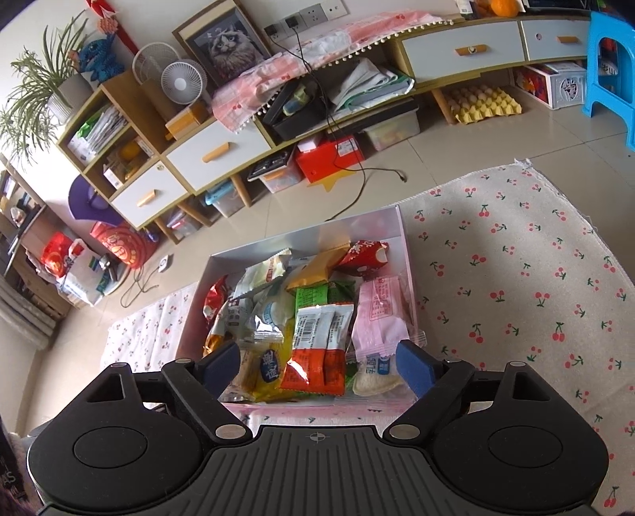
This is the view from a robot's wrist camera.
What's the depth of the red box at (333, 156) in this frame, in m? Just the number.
0.993
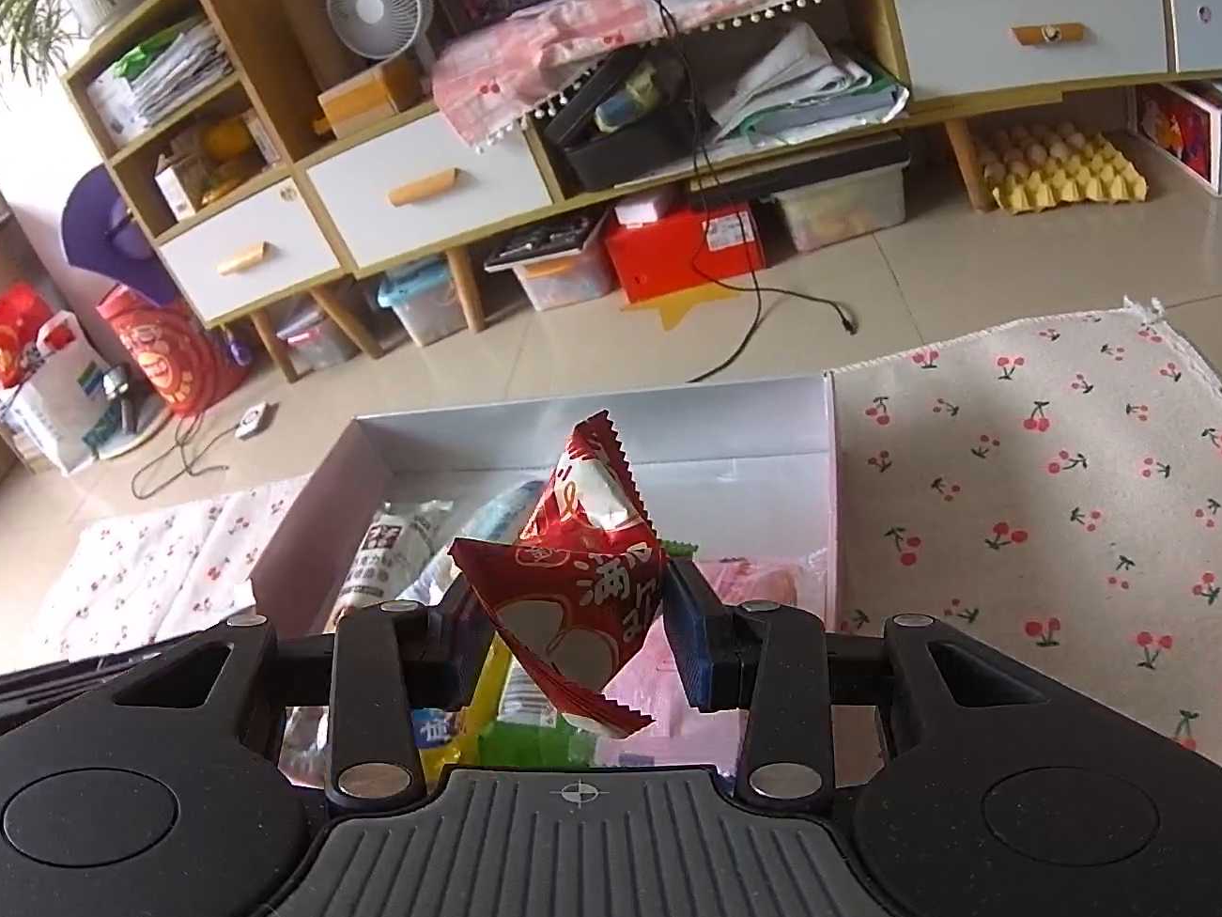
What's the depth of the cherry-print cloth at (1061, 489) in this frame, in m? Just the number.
0.230
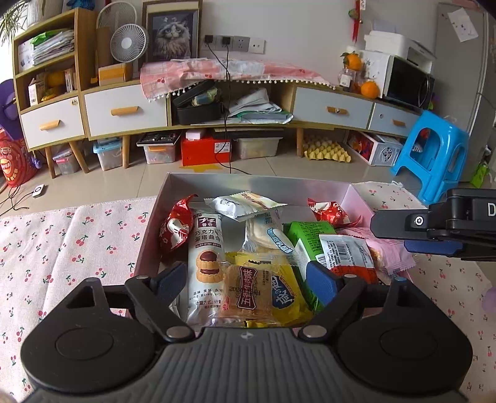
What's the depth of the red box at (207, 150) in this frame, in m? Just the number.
0.983
